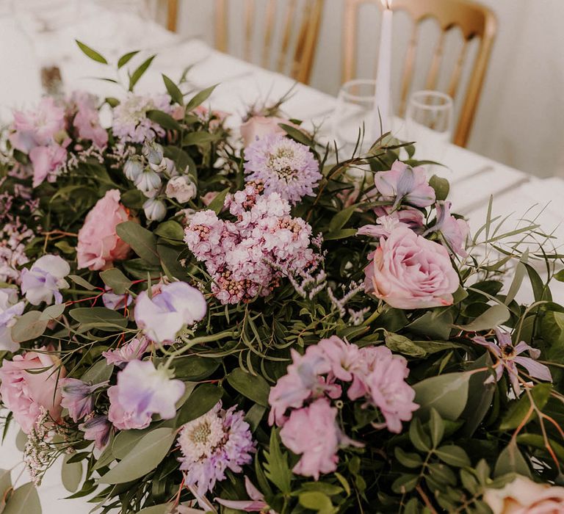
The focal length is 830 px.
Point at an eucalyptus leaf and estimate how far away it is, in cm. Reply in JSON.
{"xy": [142, 457], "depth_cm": 60.8}
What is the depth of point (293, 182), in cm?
68.4
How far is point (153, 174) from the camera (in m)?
0.694
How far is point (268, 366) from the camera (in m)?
0.637
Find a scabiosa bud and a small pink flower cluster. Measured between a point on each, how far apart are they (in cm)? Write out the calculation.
Scabiosa bud: pixel (214, 447), depth ≈ 59.7 cm
Small pink flower cluster: pixel (328, 385), depth ≈ 53.7 cm
Offset in the image plane ≈ 9.6 cm
Depth offset = 59.7 − 53.7 = 6.0 cm
Distance = √(offset in the image plane² + depth offset²) = √(9.6² + 6.0²) = 11.3 cm
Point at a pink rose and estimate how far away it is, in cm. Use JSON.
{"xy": [411, 272], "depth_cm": 58.6}
